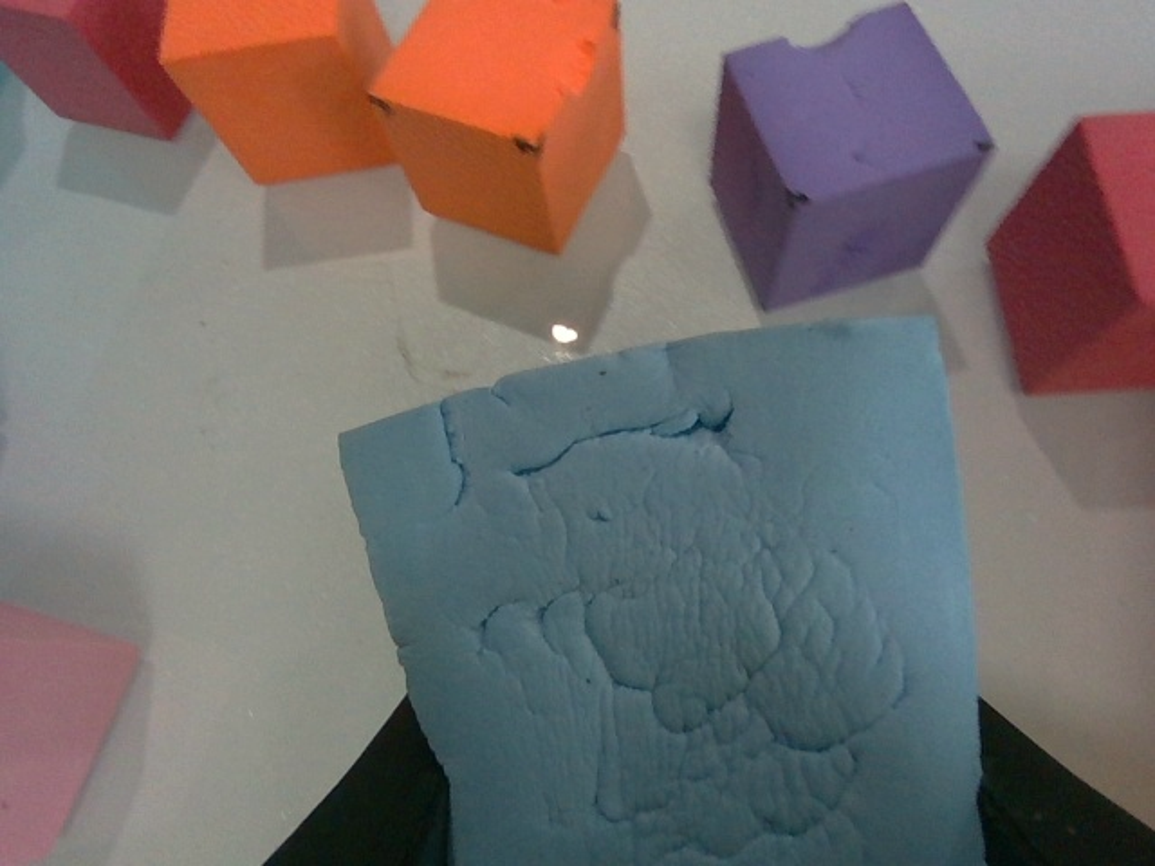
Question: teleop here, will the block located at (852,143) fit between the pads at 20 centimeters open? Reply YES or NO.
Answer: YES.

